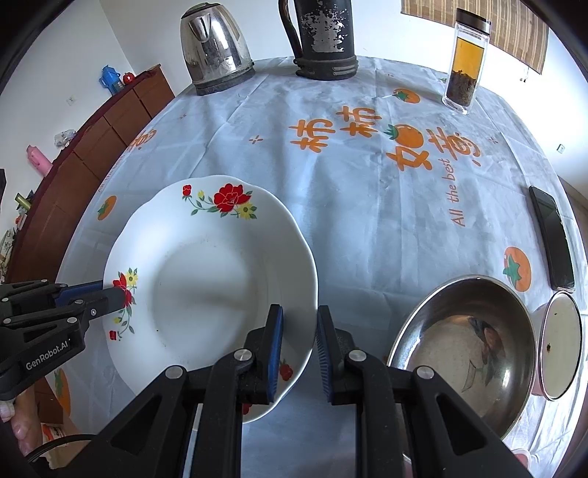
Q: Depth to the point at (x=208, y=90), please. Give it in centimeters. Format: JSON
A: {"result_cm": 40.4}
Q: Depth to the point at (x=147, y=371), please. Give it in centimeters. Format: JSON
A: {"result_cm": 12.5}
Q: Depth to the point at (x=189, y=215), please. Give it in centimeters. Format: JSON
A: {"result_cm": 16.1}
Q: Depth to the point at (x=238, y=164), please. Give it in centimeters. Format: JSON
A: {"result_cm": 26.6}
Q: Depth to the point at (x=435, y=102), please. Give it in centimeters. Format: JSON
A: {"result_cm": 29.5}
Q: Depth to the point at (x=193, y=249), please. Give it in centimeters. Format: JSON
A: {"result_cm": 16.4}
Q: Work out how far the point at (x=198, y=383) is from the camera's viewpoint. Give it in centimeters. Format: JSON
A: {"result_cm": 6.5}
